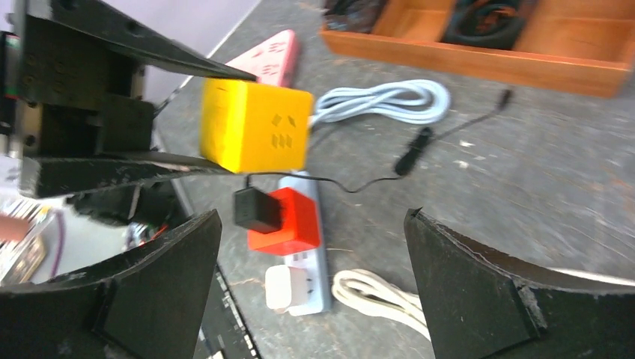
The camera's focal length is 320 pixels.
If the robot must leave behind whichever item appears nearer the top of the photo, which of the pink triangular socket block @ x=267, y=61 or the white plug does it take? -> The white plug
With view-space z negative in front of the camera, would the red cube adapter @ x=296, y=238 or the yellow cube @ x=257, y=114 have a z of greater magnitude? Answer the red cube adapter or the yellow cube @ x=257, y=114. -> The red cube adapter
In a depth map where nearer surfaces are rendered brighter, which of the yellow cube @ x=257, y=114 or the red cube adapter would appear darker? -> The red cube adapter
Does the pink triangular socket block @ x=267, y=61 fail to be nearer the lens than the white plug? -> Yes
